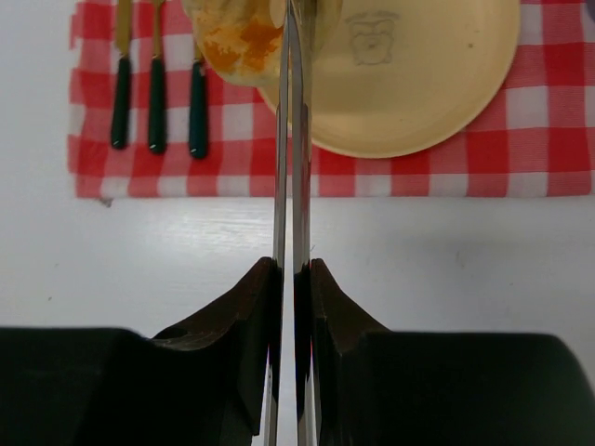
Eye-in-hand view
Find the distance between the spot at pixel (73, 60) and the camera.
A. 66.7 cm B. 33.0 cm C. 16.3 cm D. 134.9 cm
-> B. 33.0 cm
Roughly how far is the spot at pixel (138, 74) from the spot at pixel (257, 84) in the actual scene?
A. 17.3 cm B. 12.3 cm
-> A. 17.3 cm
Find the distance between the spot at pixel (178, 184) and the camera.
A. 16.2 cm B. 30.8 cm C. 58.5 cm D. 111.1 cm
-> B. 30.8 cm
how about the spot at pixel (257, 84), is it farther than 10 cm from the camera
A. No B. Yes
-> B. Yes
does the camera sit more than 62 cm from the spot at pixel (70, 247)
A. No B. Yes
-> A. No
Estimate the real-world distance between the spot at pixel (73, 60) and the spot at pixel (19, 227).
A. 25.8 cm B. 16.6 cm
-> B. 16.6 cm
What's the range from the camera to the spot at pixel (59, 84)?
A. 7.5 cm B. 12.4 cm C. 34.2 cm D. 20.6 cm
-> C. 34.2 cm
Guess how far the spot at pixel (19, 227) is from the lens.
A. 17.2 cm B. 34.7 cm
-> B. 34.7 cm
